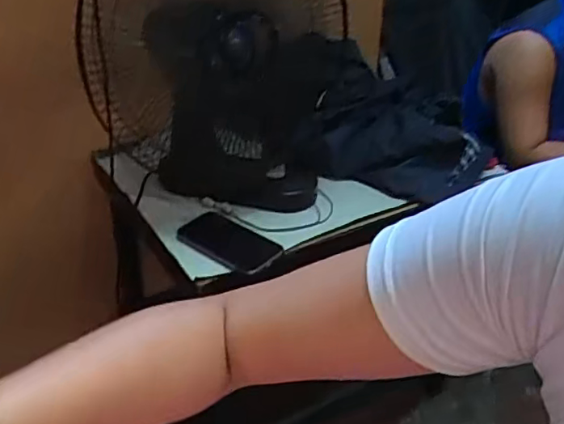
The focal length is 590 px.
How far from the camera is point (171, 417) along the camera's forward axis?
1.117 ft

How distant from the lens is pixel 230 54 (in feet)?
2.683

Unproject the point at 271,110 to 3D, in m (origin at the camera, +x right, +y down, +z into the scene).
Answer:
(-0.018, -0.163, 0.942)

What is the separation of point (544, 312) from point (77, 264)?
0.978 meters

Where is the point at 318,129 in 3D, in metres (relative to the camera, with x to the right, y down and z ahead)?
(0.067, -0.151, 1.073)

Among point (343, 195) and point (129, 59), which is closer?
point (129, 59)

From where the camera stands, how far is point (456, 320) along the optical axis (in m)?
0.258

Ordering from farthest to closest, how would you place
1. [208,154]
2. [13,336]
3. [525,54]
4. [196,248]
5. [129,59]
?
[525,54], [13,336], [208,154], [196,248], [129,59]

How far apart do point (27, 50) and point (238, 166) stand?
37.0cm

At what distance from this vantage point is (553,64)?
126.8 centimetres

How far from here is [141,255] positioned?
1.154 metres

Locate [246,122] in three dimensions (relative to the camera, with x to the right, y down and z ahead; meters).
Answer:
(-0.057, -0.143, 0.938)

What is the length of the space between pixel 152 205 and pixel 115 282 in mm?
288

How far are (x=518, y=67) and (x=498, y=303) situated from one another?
119.9cm

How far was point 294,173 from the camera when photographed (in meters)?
1.010

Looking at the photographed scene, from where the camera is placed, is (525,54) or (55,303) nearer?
(55,303)

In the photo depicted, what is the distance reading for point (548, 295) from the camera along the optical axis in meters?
0.221

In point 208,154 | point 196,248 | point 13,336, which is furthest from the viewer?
point 13,336

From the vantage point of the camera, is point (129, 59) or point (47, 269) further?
point (47, 269)

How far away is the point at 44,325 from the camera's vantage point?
109.5 centimetres

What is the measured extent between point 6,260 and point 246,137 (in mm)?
455

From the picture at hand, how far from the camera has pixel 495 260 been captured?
0.235 metres

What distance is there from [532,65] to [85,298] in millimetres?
1055
